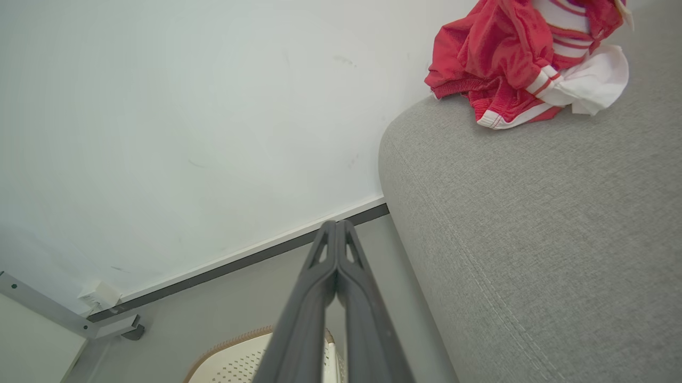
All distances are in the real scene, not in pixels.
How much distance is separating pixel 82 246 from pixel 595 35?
1198mm

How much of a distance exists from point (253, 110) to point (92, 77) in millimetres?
329

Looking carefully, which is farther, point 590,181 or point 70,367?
point 70,367

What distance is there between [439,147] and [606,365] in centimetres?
25.4

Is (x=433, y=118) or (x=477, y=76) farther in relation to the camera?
(x=433, y=118)

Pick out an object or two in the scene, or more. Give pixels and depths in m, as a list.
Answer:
- clothing (495, 58): 0.268 m

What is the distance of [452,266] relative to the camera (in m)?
0.24

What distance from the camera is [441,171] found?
299 millimetres

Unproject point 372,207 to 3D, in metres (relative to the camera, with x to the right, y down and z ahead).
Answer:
(0.099, -0.013, 0.755)

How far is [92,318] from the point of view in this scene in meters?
0.91

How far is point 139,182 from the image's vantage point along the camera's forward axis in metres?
0.66

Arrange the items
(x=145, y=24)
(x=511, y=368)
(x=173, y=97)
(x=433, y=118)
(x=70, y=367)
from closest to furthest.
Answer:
1. (x=511, y=368)
2. (x=433, y=118)
3. (x=145, y=24)
4. (x=173, y=97)
5. (x=70, y=367)

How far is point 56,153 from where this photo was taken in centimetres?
59.7

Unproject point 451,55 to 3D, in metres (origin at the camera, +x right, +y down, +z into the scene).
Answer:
(0.150, -0.207, 0.336)

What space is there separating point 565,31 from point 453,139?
140mm

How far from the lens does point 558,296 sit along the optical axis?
0.16m

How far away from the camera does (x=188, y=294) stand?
88.8 cm

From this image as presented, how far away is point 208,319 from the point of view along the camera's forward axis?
2.517 ft
